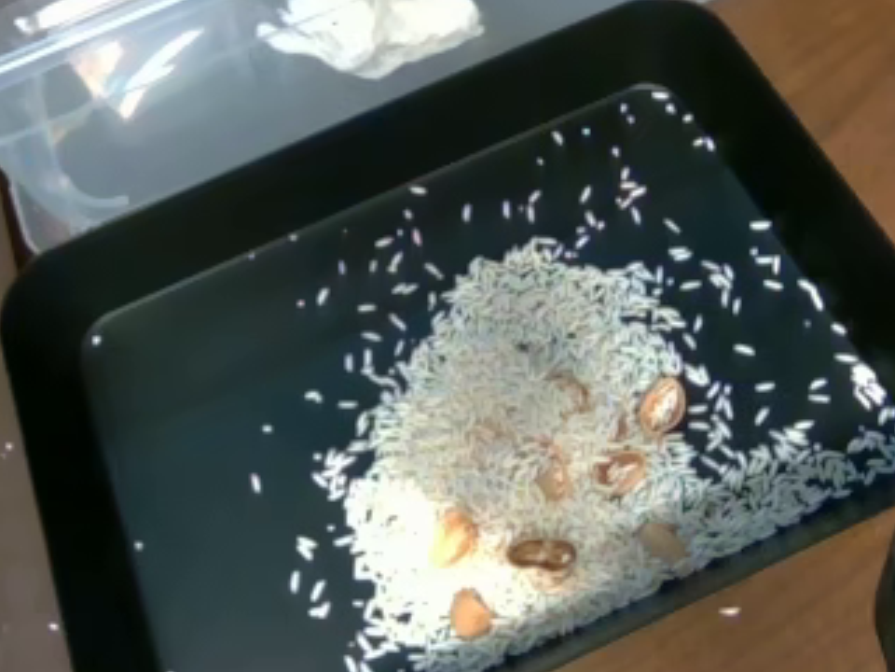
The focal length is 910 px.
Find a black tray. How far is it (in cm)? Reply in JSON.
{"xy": [188, 281], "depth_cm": 33.7}
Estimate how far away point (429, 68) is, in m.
0.352
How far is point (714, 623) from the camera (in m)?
0.267
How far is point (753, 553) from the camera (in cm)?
27.3
